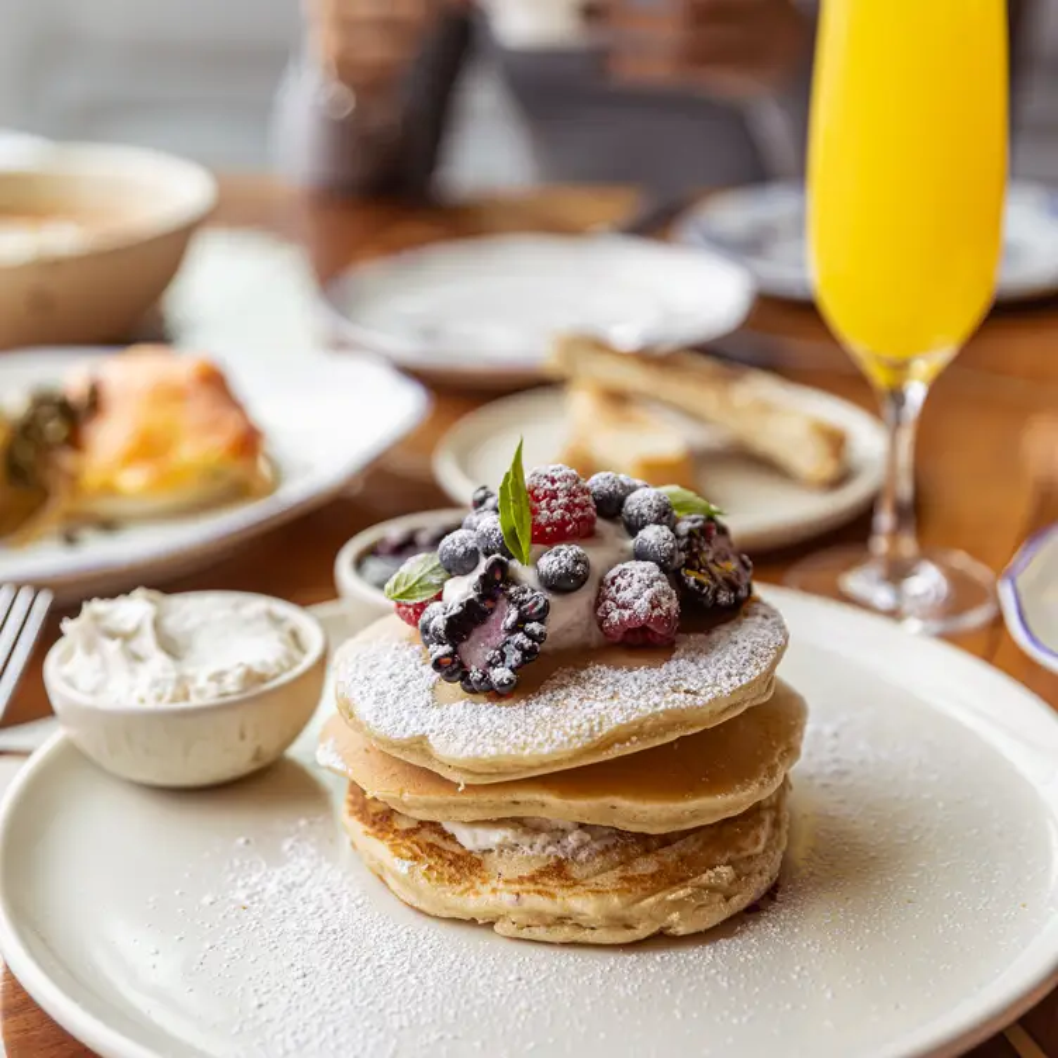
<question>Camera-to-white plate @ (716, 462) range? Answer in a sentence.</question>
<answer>The camera is 30.7 inches from the white plate @ (716, 462).</answer>
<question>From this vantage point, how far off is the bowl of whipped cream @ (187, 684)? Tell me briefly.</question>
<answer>Estimated at 22.8 inches.</answer>
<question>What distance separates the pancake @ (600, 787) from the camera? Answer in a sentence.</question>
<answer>The depth is 20.9 inches.</answer>
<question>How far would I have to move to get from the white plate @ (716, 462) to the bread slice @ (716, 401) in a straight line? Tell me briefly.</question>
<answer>roughly 0.8 inches</answer>
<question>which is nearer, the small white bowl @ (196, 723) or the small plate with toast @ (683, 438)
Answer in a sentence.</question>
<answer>The nearer one is the small white bowl.</answer>
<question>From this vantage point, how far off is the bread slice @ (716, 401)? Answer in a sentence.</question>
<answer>It's roughly 30.7 inches from the lens.</answer>
